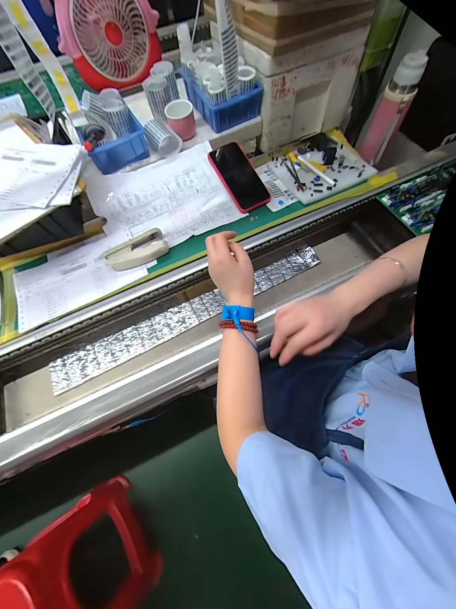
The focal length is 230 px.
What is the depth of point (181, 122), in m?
0.511
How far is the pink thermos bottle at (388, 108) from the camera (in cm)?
55.9
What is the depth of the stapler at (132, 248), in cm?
46.2
